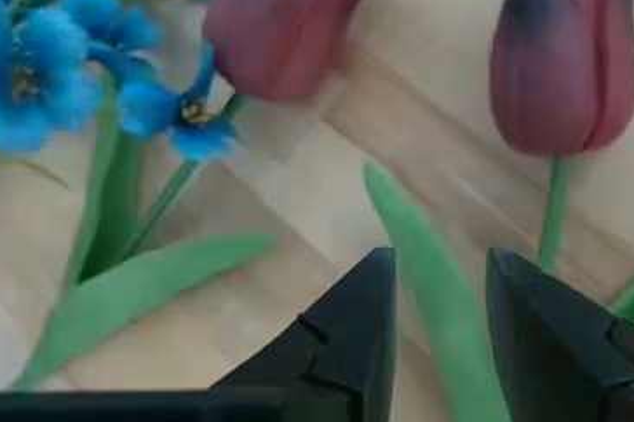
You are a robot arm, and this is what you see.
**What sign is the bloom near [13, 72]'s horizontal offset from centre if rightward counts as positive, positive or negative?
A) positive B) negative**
B

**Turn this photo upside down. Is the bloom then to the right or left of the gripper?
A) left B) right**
B

